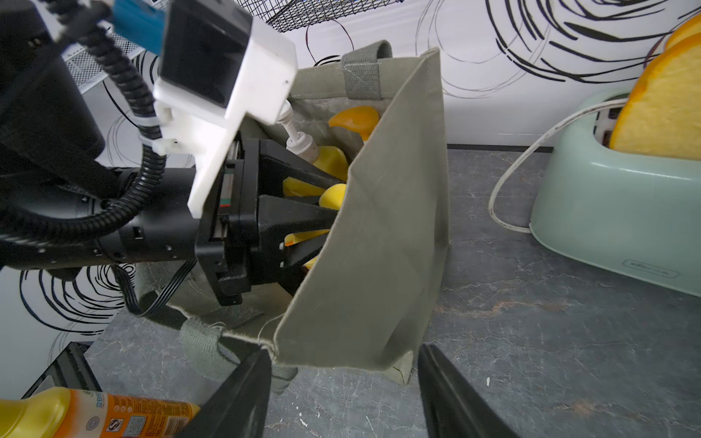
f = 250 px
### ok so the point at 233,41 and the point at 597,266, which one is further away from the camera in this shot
the point at 597,266

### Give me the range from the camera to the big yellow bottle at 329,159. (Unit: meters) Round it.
0.29 m

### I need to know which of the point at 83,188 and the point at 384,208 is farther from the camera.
the point at 384,208

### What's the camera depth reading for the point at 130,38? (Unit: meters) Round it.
0.09 m

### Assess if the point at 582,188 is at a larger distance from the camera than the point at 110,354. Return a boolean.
false

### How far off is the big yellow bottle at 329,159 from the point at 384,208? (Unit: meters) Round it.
0.13 m

